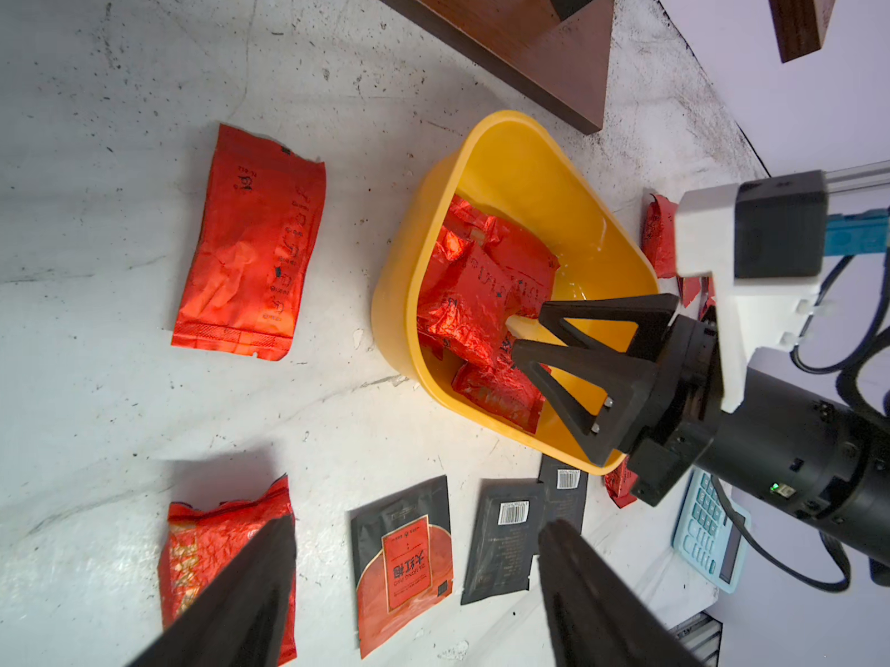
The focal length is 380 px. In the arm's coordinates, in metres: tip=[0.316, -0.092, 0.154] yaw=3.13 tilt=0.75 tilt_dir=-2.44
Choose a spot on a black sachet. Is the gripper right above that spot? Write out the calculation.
Black sachet: at (404, 563)
Going straight down, the gripper lands at: (279, 425)
Gap right in the image ≈ 0.081 m
Gap up in the image ≈ -0.101 m
Image right, in the arm's axes = (cos(yaw), sin(yaw)) = (cos(3.13), sin(3.13)) = (-1.000, 0.012)
Image up, in the arm's axes = (-sin(yaw), cos(yaw)) = (-0.012, -1.000)
Move = gap right × image right + gap up × image up = 0.081 × (-1.000, 0.012) + (-0.101) × (-0.012, -1.000) = (-0.080, 0.102) m
Goal = tip + move = (0.316, -0.092) + (-0.080, 0.102) = (0.236, 0.010) m
Length of the move = √((-0.080)² + 0.102²) = 0.130 m
Lined up (within 0.02 m)? 0.130 ≥ 0.02, so no
